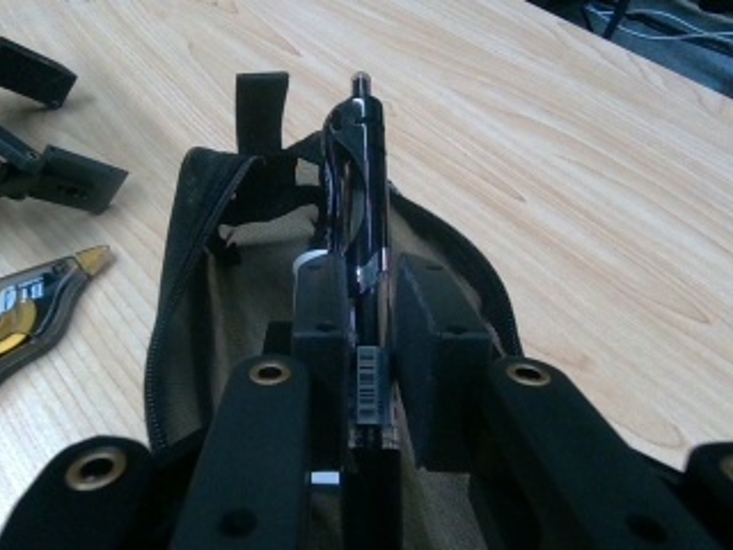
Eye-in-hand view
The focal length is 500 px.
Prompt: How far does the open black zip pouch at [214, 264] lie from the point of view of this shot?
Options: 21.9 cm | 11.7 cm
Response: 21.9 cm

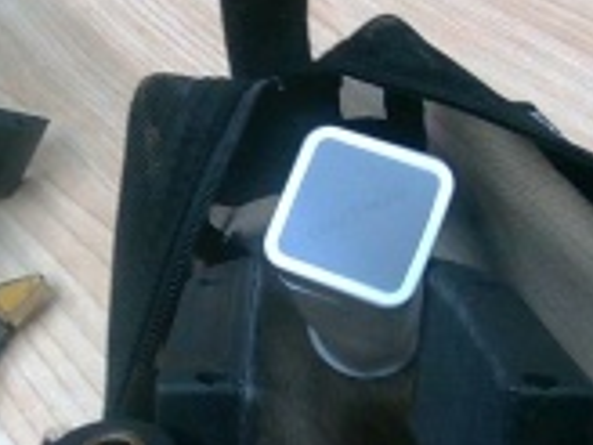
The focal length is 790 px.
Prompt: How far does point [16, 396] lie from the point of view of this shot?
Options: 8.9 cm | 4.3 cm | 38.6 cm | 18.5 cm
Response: 18.5 cm

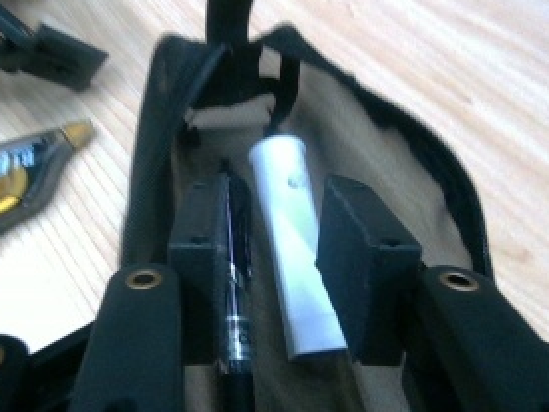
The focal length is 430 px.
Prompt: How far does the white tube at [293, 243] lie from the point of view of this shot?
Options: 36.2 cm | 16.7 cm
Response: 16.7 cm

